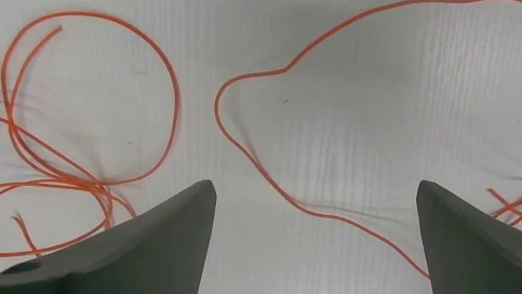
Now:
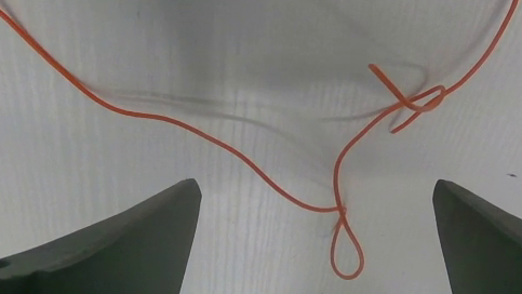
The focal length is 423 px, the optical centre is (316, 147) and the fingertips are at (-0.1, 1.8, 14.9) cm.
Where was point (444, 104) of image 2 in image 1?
out of view
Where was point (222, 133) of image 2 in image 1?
[376, 228]
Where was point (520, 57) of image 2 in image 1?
out of view
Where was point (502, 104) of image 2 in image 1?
out of view
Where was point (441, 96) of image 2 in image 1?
out of view
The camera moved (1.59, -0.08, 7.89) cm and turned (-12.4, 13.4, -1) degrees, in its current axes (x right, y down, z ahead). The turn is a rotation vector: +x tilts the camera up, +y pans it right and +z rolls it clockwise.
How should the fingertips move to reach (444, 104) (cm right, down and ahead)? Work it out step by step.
Match in image 1: out of view, so can't triangulate
Depth ≈ 18.5 cm
Right of the camera = (x - centre x) * depth / focal length = (444 - 316) * 18.5 / 423 = 5.6 cm
Down from the camera = (y - centre y) * depth / focal length = (104 - 147) * 18.5 / 423 = -1.9 cm
From the fingertips = (right, down, depth) - fingertips = (5.6, -1.9, 18.5) - (-0.1, 1.8, 14.9) = (5.7, -3.7, 3.6) cm
Is that point where the fingertips would close? no
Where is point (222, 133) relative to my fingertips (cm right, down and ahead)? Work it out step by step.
Match in image 1: (376, 228)
Lens distortion: small
Without the rotation = (376, 228) rotated by (12.4, -13.4, 1) degrees = (275, 135)
Disparity in x = 275 - 222 = 53 px
Pixels from centre = 275 - 316 = -41 px
Depth = (focal length * move right - pixels from centre * move ahead) / disparity = (423 * 1.59 - (-41) * 7.89) / 53 = (672.57 - (-323.49)) / 53 = 996.06 / 53 = 18.8 cm
Right of the camera = (x - centre x) * depth / focal length = (222 - 316) * 18.8 / 423 = -4.2 cm
Down from the camera = (y - centre y) * depth / focal length = (133 - 147) * 18.8 / 423 = -0.6 cm
From the fingertips = (right, down, depth) - fingertips = (-4.2, -0.6, 18.8) - (-0.1, 1.8, 14.9) = (-4.1, -2.4, 3.9) cm
Is that point where the fingertips would close? no
